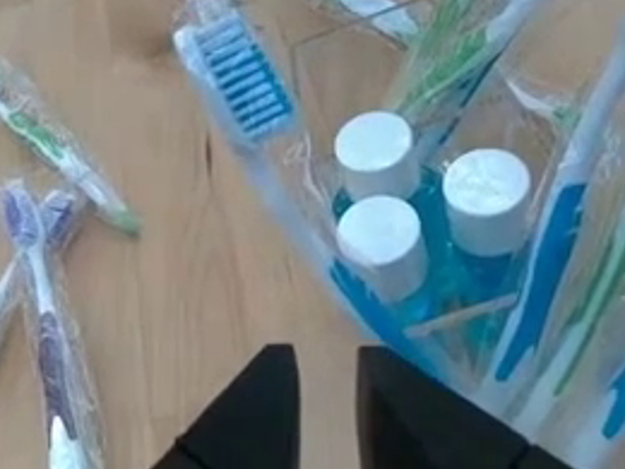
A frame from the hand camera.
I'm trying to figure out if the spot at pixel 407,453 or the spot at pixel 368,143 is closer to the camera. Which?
spot at pixel 407,453
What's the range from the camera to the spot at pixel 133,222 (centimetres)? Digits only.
35.2
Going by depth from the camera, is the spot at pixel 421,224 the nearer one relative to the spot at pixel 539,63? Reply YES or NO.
YES
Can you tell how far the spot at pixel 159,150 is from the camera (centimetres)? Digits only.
37.8
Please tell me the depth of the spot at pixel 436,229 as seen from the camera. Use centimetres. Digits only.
22.0
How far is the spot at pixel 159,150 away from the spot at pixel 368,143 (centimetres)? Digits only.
17.8
